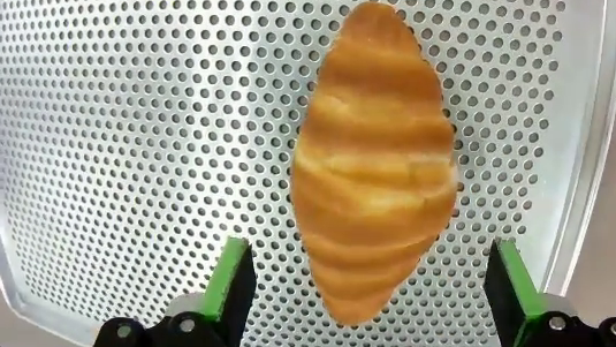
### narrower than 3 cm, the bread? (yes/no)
No.

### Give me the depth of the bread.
14.9 cm.

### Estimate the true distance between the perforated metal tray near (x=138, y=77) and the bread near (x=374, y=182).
13.5 cm.

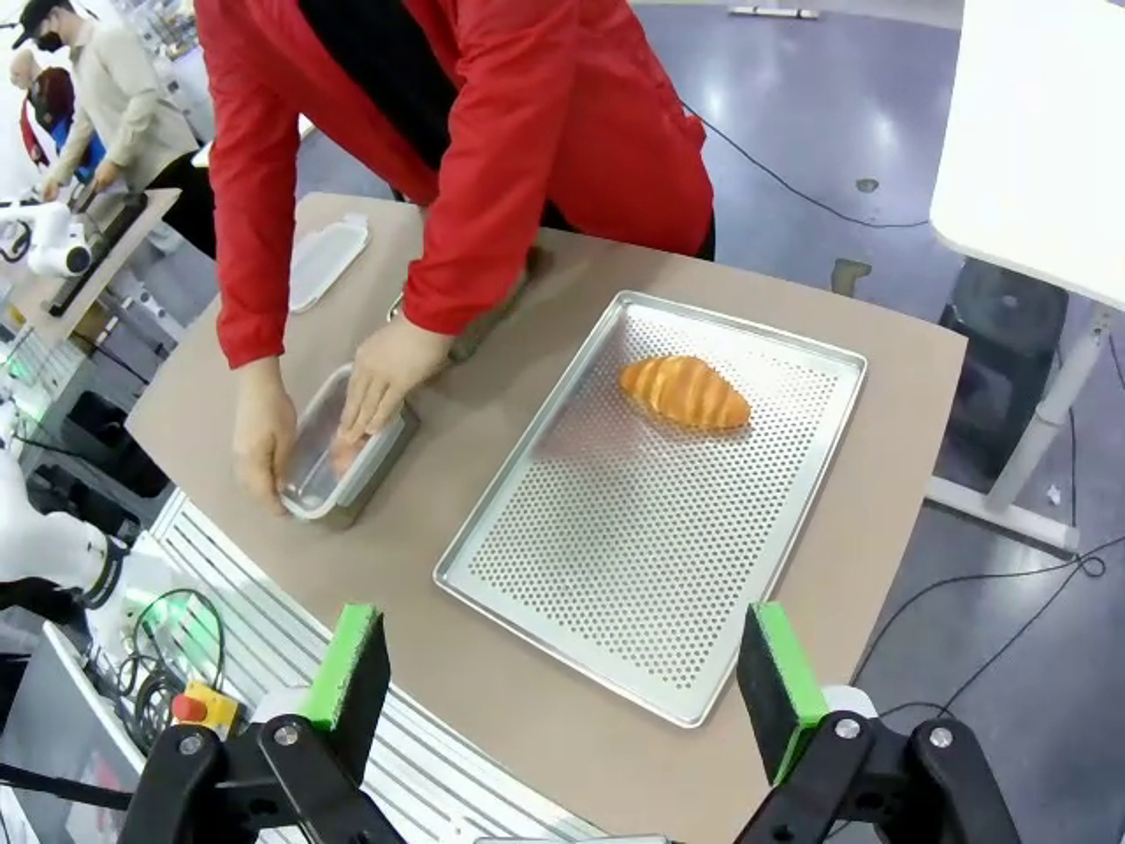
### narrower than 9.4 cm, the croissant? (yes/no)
Yes.

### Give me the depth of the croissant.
61.8 cm.

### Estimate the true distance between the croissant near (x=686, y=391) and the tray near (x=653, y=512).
12.3 cm.

